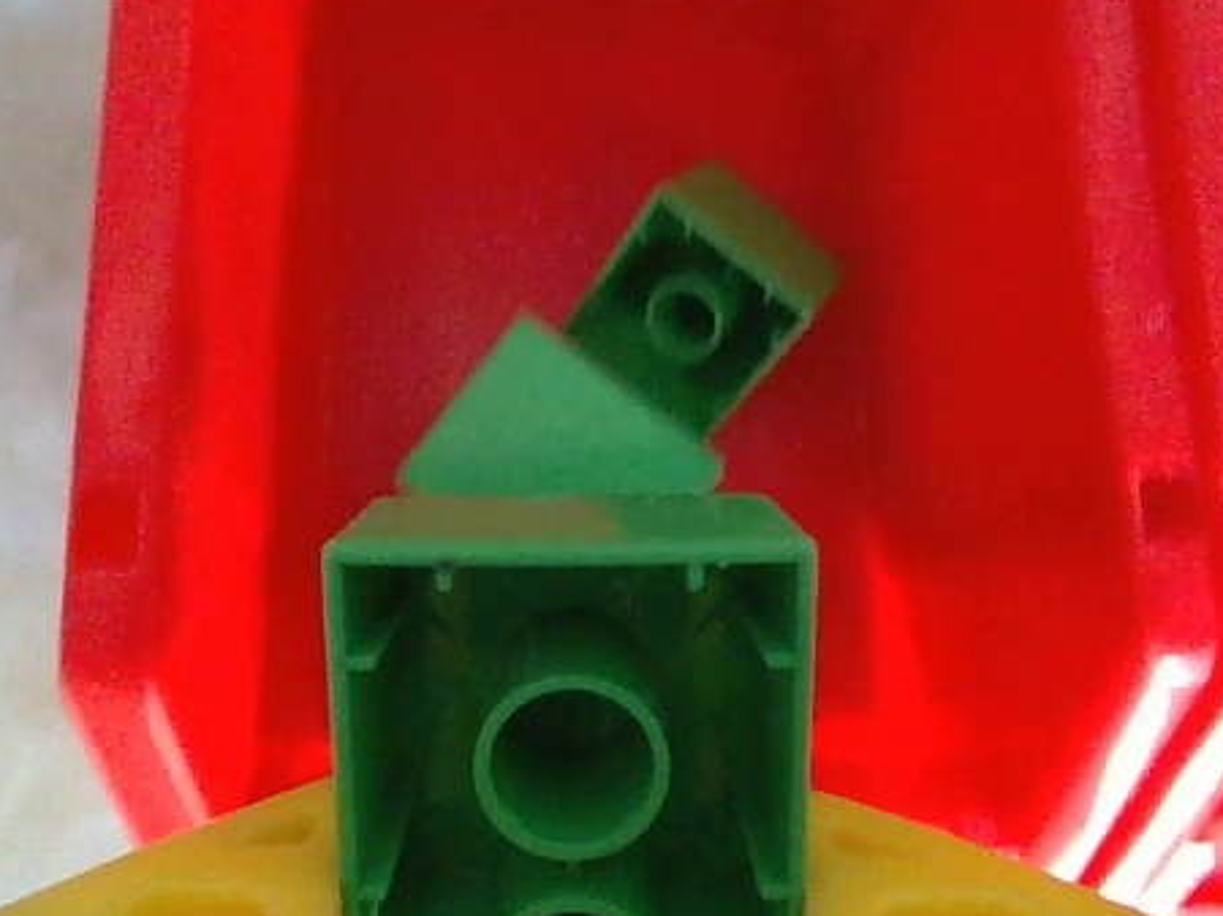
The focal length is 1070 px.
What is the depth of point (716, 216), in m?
0.170
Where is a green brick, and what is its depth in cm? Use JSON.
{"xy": [539, 428], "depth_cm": 15.7}
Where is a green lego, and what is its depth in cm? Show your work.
Location: (574, 675)
Opposite edges: (341, 795), (803, 795)
Apparent size = 803 - 341 = 462 px
True size ≈ 3.0 cm
Depth = focal length * true size / apparent size = 1070 * 3.0 / 462 = 6.9 cm
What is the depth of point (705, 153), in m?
0.202
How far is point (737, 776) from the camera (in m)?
0.078
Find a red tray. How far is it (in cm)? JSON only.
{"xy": [430, 28], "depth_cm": 20.2}
